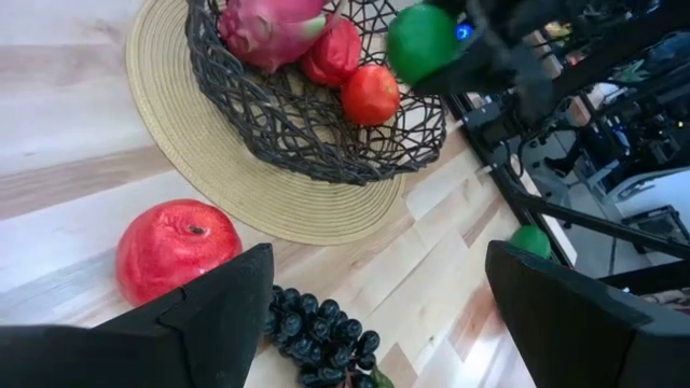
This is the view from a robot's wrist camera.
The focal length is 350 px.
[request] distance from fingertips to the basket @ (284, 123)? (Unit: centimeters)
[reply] Around 18 centimeters to the basket @ (284, 123).
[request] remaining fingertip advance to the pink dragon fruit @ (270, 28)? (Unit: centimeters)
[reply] Around 28 centimeters to go.
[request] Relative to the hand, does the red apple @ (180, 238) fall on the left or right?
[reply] Confirmed: left.
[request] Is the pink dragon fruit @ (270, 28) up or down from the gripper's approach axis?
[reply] The gripper should go up.
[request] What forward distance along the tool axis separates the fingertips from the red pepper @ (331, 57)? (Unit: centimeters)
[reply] Estimated 35 centimeters.
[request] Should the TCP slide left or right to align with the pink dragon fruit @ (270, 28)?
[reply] Left!
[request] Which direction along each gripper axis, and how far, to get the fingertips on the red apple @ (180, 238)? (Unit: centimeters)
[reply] It's 12 centimeters to the left, 4 centimeters down and 10 centimeters forward.
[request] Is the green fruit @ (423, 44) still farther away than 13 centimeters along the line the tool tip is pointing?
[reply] yes
